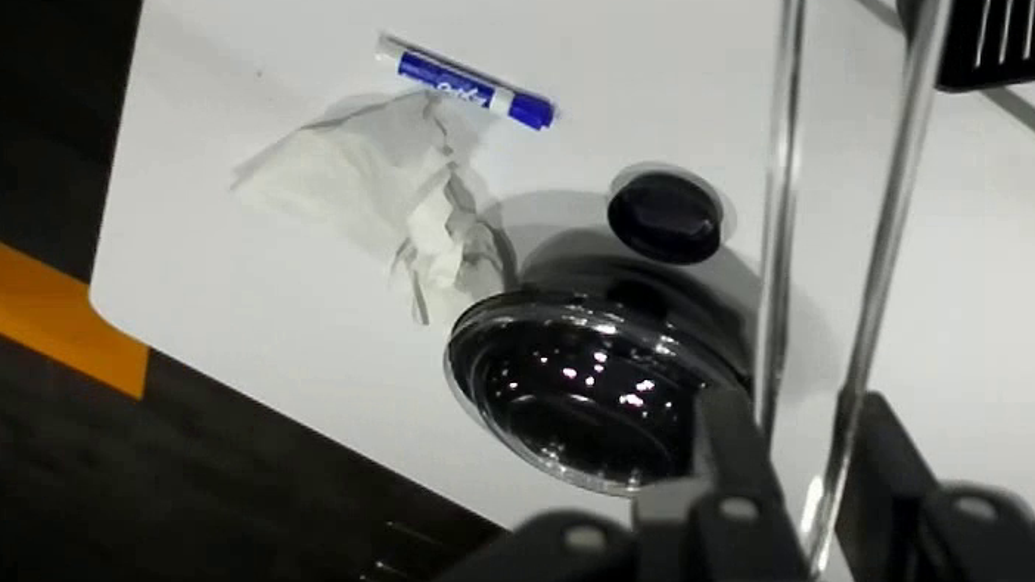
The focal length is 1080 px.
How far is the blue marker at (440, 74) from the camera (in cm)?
69.3
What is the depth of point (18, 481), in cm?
423.4
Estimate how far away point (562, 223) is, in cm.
79.3
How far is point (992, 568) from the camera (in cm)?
11.4
